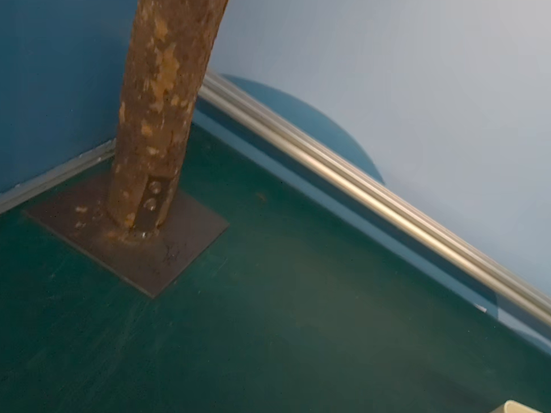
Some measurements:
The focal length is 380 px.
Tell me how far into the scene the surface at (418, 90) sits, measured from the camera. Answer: around 49.6 cm
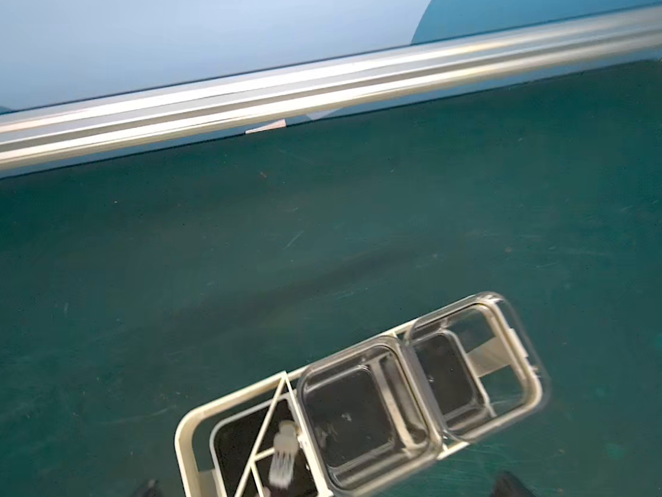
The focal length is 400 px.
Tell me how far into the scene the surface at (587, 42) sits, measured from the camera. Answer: around 42.7 cm
